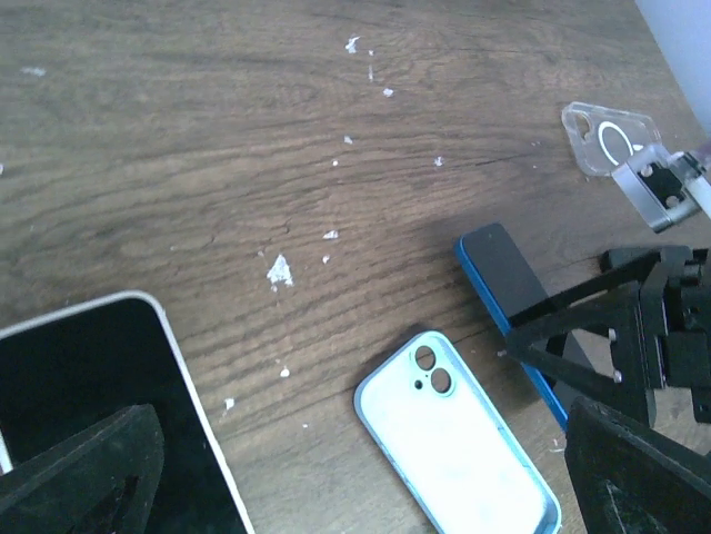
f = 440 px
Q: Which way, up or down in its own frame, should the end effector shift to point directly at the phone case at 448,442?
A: down
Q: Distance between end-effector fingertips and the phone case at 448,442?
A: 197 millimeters
